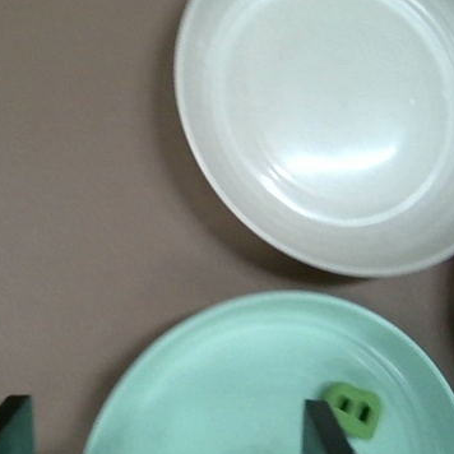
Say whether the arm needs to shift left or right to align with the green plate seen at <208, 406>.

Right.

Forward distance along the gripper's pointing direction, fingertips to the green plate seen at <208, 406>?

3.3 in.

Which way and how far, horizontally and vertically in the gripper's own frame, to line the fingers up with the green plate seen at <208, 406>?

0.6 in to the right, 1.2 in down.

